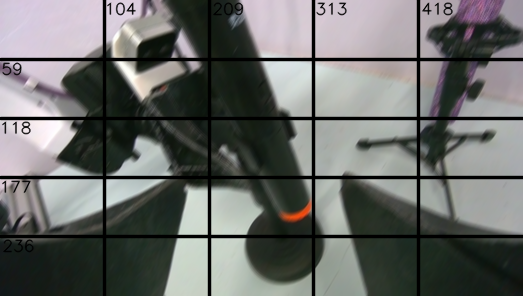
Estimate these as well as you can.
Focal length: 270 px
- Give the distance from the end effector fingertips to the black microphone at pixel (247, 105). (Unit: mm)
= 51
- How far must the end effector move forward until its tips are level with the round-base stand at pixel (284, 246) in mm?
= 44
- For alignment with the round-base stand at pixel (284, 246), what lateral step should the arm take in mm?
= right by 28
